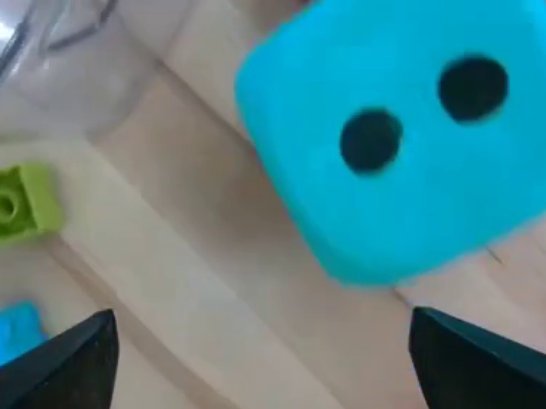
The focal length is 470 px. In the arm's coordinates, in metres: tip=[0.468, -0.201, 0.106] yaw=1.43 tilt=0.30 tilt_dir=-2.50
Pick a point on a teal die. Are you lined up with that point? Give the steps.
Teal die: pixel (417, 144)
Where the gripper would land: (305, 264)
Offset right in the picture: about 0.033 m
Offset up in the picture: about 0.046 m
Picture right, in the arm's axes = (cos(yaw), sin(yaw)) = (cos(1.43), sin(1.43)) = (0.140, 0.990)
Picture up, in the arm's axes = (-sin(yaw), cos(yaw)) = (-0.990, 0.140)
Move = offset right * picture right + offset up * picture up = 0.033 * (0.140, 0.990) + 0.046 * (-0.990, 0.140) = (-0.041, 0.039) m
Target = tip + move = (0.468, -0.201) + (-0.041, 0.039) = (0.427, -0.162) m
Distance to move = sqrt((-0.041)^2 + 0.039^2) = 0.057 m
Lined up (within 0.02 m)? 0.057 >= 0.02, so no
